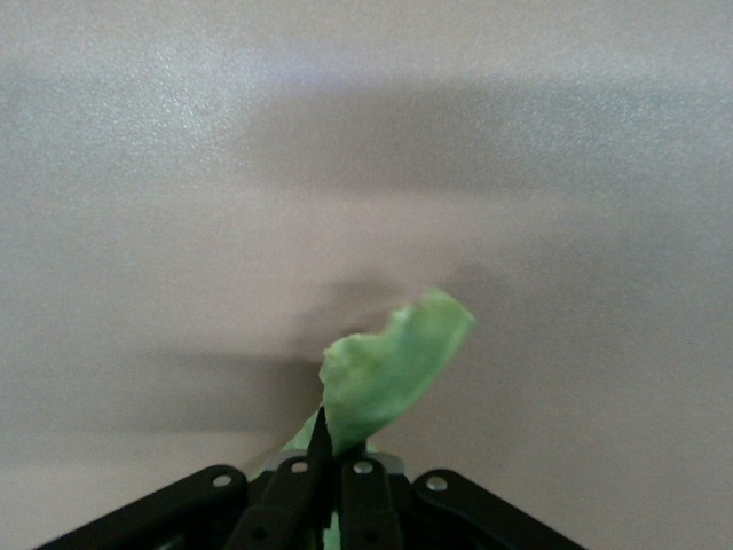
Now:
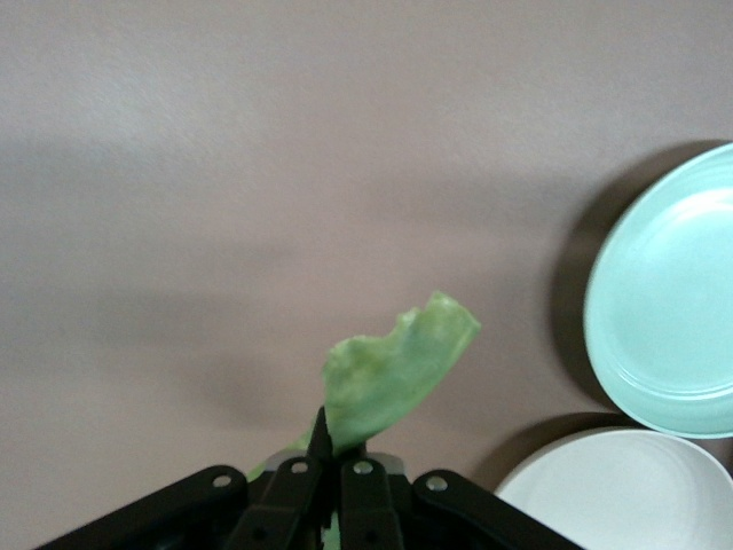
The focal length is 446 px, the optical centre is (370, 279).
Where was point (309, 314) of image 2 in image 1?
[601, 476]
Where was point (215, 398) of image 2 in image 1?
out of view
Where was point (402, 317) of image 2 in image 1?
moved
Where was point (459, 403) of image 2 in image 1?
out of view
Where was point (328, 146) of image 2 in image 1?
[677, 232]
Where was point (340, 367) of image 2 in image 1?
moved
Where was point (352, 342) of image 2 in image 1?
moved
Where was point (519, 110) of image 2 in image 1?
out of view
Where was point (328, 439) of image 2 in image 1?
on the gripper
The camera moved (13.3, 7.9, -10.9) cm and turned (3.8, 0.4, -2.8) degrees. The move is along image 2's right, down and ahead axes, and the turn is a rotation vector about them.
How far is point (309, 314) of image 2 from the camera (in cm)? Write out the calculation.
Match in image 1: (601, 476)
Lens distortion: small
Without the rotation = (601, 476) rotated by (-3.8, -0.4, 2.8) degrees = (594, 523)
Shift in x = 594 − 309 = 285 px
Pixels from centre = 594 − 370 = 224 px
Depth = (focal length × move right − pixels from centre × move ahead) ÷ shift = (446 × 13.3 − 224 × (-10.9)) ÷ 285 = (5931.8 − (-2441.6)) ÷ 285 = 8373.4 ÷ 285 = 29.4 cm
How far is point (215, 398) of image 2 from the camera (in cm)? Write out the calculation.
Match in image 1: out of view, so can't triangulate
Depth by eye ≈ 30.6 cm
